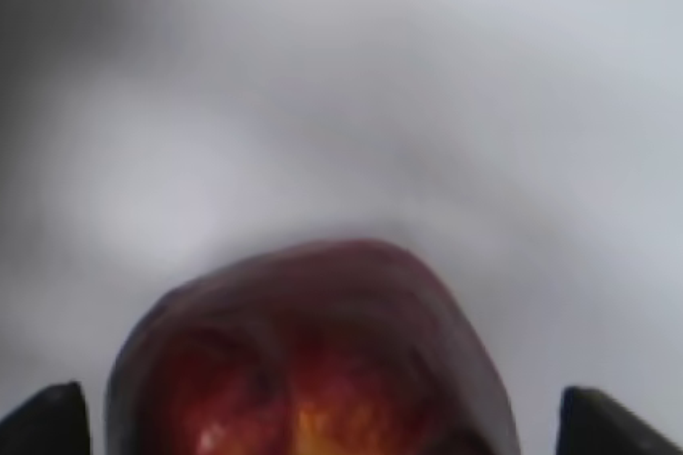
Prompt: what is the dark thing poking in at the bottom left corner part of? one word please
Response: gripper

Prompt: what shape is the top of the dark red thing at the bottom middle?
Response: rounded, like a dome

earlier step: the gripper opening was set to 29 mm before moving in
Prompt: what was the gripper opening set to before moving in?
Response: 29 mm

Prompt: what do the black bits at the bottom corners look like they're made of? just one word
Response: rubber

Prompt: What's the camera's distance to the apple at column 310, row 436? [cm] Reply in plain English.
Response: The z-distance from the camera to the apple at column 310, row 436 is 9.9 cm.

